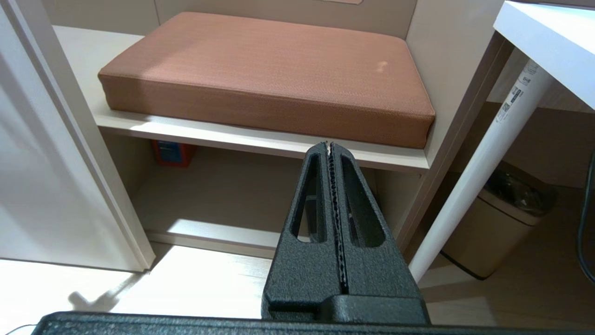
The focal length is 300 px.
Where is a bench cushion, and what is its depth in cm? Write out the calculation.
Location: (230, 70)
Edges: (118, 55), (427, 94)
Apparent span = √((427 - 118)² + (94 - 55)²) = 311 px
Actual span ≈ 66.6 cm
Distance from the camera = focal length × actual span / apparent span = 300 × 66.6 / 311 = 64.2 cm
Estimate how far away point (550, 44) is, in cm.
30.4
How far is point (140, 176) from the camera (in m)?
0.95
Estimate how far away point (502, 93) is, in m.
0.48
